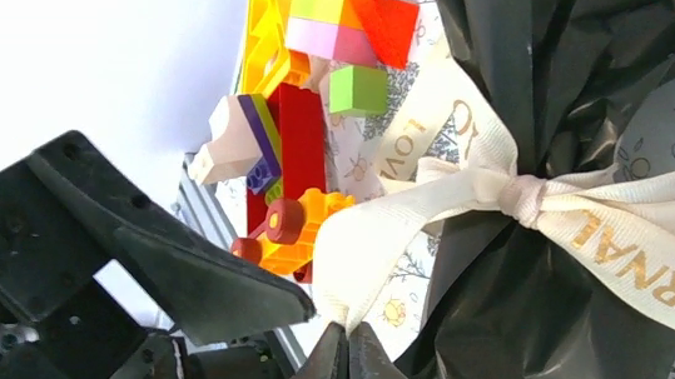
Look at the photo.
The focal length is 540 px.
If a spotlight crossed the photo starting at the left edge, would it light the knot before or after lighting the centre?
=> after
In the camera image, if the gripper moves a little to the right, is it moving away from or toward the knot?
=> toward
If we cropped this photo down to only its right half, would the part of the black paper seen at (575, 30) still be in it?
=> yes
